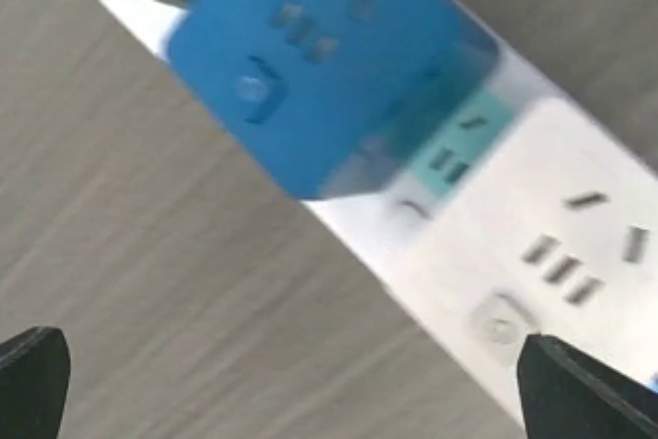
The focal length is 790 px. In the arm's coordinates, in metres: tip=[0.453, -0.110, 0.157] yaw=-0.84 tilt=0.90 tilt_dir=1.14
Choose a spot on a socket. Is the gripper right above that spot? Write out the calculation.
Socket: pixel (320, 47)
Where the gripper would land: (472, 279)
Gap right in the image ≈ -0.013 m
Gap up in the image ≈ 0.063 m
Image right, in the arm's axes = (cos(yaw), sin(yaw)) = (cos(-0.84), sin(-0.84)) = (0.667, -0.745)
Image up, in the arm's axes = (-sin(yaw), cos(yaw)) = (0.745, 0.667)
Move = gap right × image right + gap up × image up = -0.013 × (0.667, -0.745) + 0.063 × (0.745, 0.667) = (0.038, 0.052) m
New position = tip + move = (0.453, -0.110) + (0.038, 0.052) = (0.491, -0.058) m
Distance to move = √(0.038² + 0.052²) = 0.064 m
Lined up (within 0.02 m)? 0.064 ≥ 0.02, so no
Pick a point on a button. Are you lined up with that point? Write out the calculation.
Button: pixel (256, 91)
Where the gripper would land: (472, 279)
Gap right in the image ≈ -0.030 m
Gap up in the image ≈ 0.054 m
Image right, in the arm's axes = (cos(yaw), sin(yaw)) = (cos(-0.84), sin(-0.84)) = (0.667, -0.745)
Image up, in the arm's axes = (-sin(yaw), cos(yaw)) = (0.745, 0.667)
Move = gap right × image right + gap up × image up = -0.030 × (0.667, -0.745) + 0.054 × (0.745, 0.667) = (0.020, 0.058) m
New position = tip + move = (0.453, -0.110) + (0.020, 0.058) = (0.473, -0.052) m
Distance to move = √(0.020² + 0.058²) = 0.061 m
Lined up (within 0.02 m)? 0.061 ≥ 0.02, so no
